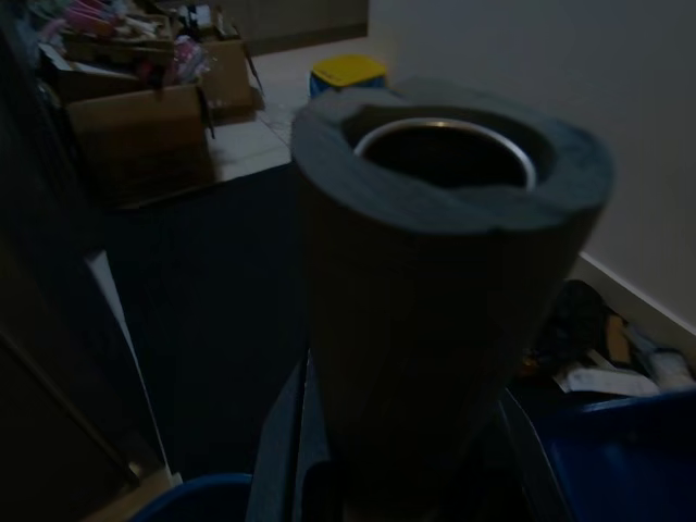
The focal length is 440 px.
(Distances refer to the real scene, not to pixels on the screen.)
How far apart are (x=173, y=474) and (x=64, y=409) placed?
311 millimetres

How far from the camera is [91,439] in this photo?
66.4 cm

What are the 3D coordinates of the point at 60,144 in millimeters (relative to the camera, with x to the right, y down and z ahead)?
(-743, -297, 1131)

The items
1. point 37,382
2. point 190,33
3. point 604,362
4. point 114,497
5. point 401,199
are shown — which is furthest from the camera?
point 190,33

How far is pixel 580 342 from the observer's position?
976mm

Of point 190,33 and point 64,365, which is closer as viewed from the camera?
point 64,365

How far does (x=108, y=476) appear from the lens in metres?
0.744

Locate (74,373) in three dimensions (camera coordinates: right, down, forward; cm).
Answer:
(-35.4, 14.6, 56.7)

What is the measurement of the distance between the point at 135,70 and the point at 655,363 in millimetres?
1485

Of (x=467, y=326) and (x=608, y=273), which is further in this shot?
(x=608, y=273)

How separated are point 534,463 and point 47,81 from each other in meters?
1.507

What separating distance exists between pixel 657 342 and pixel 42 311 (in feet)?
3.884

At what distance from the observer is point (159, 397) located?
90.9 cm

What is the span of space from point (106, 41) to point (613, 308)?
147.1 centimetres

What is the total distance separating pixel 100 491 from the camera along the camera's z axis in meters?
0.755

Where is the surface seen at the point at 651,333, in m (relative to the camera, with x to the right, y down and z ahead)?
(0.704, 0.171, 1.023)

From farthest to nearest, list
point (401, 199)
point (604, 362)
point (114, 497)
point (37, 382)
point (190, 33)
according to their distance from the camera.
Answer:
point (190, 33)
point (604, 362)
point (114, 497)
point (37, 382)
point (401, 199)

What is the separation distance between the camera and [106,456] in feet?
2.319

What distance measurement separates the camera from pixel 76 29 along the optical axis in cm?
111.9

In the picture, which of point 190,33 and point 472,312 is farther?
point 190,33

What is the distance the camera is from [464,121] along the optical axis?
64 millimetres

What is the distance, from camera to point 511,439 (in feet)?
0.233

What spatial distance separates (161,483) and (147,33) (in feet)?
3.820
